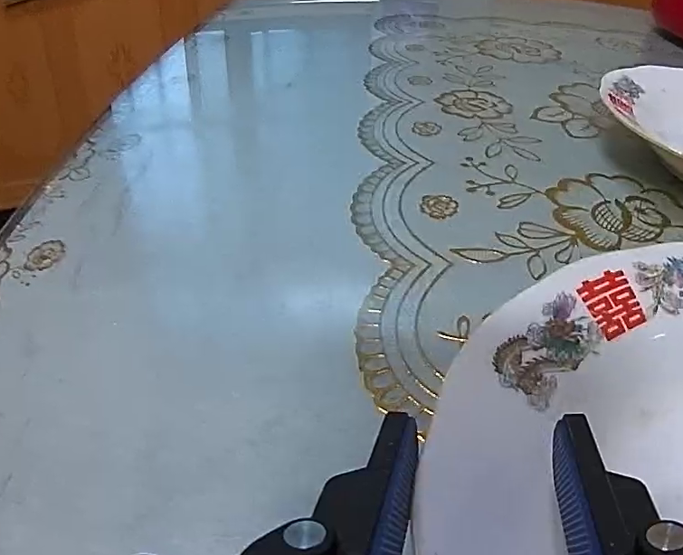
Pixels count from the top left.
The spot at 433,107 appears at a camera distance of 384mm.
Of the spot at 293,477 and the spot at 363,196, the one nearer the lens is the spot at 293,477.
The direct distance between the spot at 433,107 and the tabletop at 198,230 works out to 199mm.
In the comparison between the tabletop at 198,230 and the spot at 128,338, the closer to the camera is the spot at 128,338.
